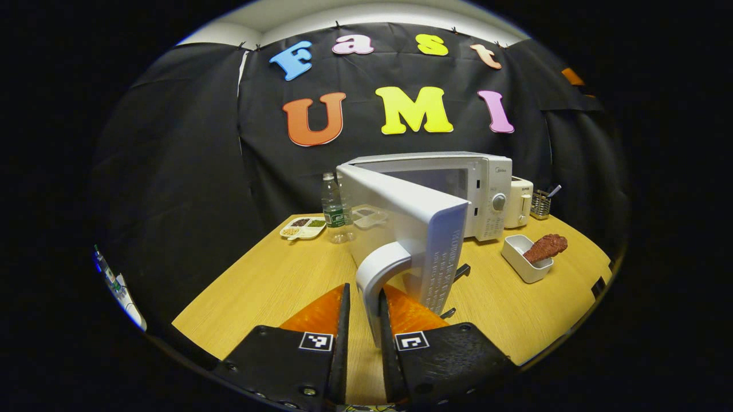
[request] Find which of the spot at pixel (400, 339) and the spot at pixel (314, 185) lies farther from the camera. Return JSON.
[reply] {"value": "spot at pixel (314, 185)"}
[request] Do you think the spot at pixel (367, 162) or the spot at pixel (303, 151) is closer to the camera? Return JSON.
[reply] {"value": "spot at pixel (367, 162)"}
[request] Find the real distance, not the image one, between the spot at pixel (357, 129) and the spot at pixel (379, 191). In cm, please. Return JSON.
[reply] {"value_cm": 72.6}
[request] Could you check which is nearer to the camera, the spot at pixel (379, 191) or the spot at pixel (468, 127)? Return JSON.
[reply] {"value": "spot at pixel (379, 191)"}
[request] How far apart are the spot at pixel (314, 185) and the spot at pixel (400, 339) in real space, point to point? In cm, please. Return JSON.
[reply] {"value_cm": 81.9}
